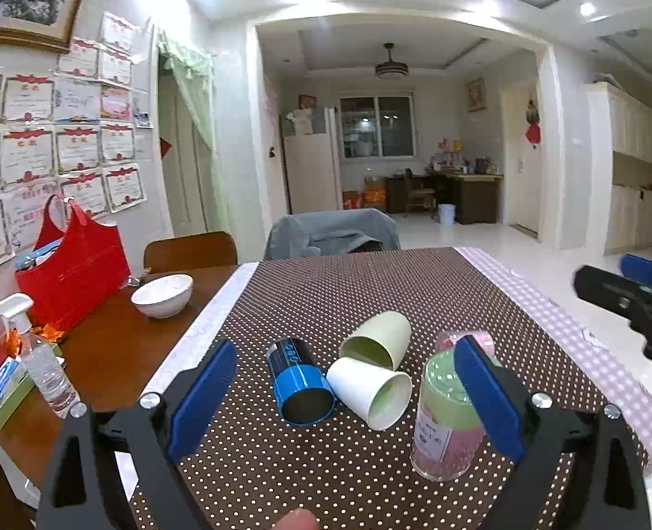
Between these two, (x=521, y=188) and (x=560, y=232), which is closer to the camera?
(x=560, y=232)

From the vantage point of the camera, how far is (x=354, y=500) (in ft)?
0.673

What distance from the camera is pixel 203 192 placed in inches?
88.64

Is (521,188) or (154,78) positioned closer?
(154,78)

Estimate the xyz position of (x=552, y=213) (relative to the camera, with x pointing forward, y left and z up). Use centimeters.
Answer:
(248.3, -255.9, 58.4)

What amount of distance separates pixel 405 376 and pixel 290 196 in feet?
12.739

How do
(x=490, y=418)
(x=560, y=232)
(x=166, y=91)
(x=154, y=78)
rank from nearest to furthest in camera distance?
(x=490, y=418), (x=154, y=78), (x=166, y=91), (x=560, y=232)

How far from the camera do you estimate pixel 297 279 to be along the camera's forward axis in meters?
0.730

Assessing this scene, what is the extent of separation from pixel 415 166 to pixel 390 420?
5.189 metres

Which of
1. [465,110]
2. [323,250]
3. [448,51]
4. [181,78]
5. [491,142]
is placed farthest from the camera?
[465,110]

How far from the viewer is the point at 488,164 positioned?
360.8 centimetres

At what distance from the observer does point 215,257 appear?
1032 millimetres

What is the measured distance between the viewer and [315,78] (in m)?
4.167

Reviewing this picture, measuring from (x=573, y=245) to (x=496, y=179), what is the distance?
1530mm

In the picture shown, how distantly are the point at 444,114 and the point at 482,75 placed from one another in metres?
1.183

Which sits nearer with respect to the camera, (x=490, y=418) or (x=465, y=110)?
(x=490, y=418)

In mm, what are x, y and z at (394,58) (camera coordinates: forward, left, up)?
(3565, -1018, 3233)

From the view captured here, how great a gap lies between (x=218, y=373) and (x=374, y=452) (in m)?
0.249

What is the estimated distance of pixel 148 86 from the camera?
3.791ft

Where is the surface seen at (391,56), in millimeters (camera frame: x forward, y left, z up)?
(3460, -949, 3195)

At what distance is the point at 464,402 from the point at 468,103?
5.276 m

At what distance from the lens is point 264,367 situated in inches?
16.76

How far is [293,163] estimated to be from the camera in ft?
12.450
